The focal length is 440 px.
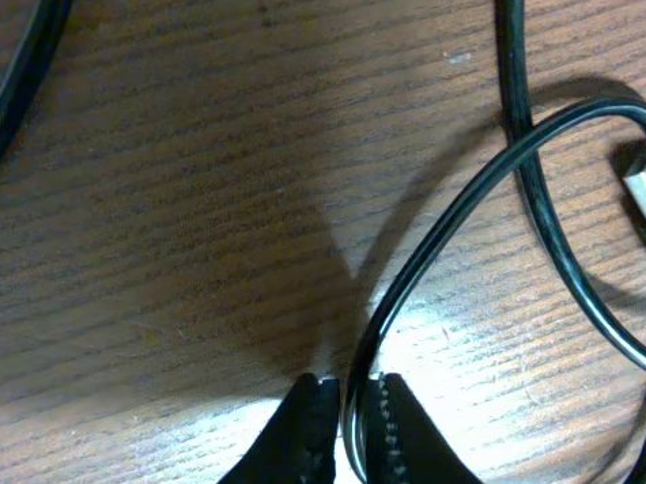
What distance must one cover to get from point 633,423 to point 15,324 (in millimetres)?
157

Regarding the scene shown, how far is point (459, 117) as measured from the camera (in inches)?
3.50

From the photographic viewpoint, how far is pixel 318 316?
0.316ft

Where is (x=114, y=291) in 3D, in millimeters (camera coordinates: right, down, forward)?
(-40, 10, 88)

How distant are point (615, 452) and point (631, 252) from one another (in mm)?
64

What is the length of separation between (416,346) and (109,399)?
0.221ft

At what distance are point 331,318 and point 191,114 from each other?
5.0 centimetres

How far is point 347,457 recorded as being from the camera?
0.334 feet

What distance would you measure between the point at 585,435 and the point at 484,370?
43 mm

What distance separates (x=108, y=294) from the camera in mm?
88

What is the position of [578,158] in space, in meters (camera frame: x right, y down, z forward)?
(0.058, -0.019, 0.096)

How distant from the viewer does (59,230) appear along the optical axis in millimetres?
83

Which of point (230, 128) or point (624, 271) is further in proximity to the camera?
point (624, 271)

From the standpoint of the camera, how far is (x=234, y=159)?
8.4 cm

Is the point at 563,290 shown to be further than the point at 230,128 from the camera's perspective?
Yes

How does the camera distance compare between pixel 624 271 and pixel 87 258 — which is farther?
pixel 624 271

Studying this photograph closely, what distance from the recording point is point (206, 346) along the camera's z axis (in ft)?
0.31

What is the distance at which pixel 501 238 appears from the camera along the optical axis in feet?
0.32

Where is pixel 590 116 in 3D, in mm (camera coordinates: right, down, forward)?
(56, -26, 89)

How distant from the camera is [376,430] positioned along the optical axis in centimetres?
8.6

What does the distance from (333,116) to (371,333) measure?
0.05 m
